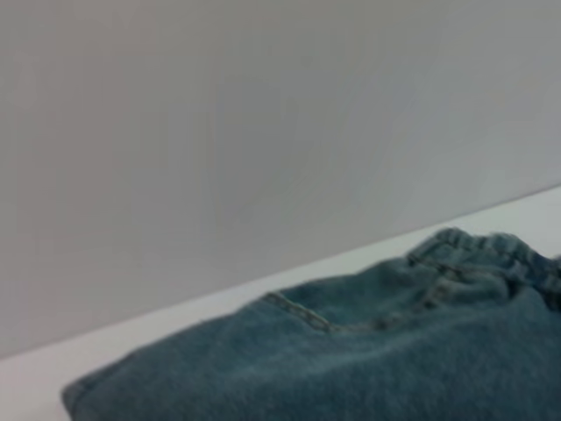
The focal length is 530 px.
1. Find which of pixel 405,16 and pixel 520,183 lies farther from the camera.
The farther one is pixel 520,183.
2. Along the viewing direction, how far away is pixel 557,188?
Approximately 0.599 metres.
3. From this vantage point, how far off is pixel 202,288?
About 0.376 metres.
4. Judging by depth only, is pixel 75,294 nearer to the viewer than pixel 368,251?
Yes
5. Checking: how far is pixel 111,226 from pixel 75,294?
Estimated: 0.046 metres.
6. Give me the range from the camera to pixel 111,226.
The depth is 0.323 metres.
